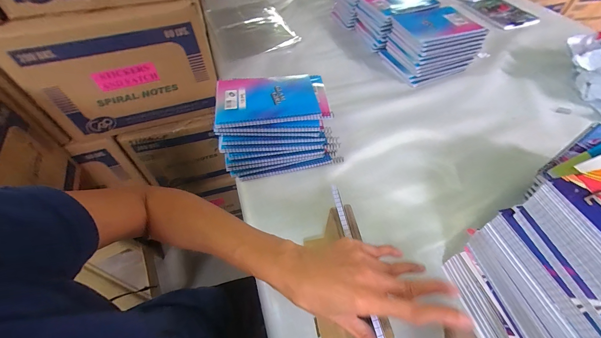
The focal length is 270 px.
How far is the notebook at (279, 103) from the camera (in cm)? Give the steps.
Opposite edges: (215, 107), (325, 93)
Physical size ≈ 22.7 cm
Size in the image = √((325 - 215)² + (107 - 93)²) = 111 px
Distance from the camera = focal length × physical size / size in the image = 270 × 22.7 / 111 = 55.2 cm
